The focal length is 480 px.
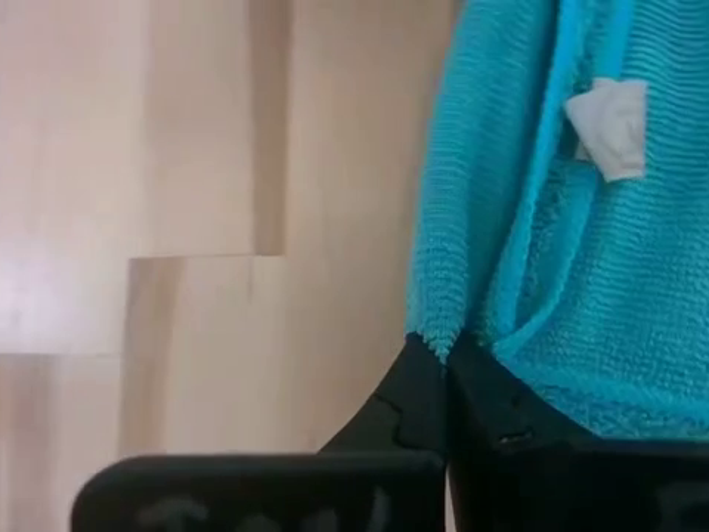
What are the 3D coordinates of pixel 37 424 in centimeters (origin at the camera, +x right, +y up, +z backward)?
(-8.0, -4.0, -12.4)

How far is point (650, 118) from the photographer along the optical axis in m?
0.104

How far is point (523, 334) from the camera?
102 millimetres

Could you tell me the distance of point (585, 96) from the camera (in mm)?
104

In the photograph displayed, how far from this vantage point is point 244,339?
0.377 ft

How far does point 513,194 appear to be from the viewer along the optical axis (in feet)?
0.355

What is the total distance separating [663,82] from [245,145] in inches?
3.89

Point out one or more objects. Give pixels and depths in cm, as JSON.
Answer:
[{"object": "white tag", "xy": [609, 126], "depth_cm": 10.2}]

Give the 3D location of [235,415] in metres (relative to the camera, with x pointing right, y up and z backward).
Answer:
(-0.028, -0.035, -0.113)

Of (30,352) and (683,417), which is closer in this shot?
(683,417)

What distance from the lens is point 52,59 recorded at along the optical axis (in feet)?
0.436

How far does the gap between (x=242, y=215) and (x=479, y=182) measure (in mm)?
57

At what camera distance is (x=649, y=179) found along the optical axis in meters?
0.103

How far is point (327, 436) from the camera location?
0.355ft

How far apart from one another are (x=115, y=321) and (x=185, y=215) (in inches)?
1.25

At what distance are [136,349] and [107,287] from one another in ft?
0.058
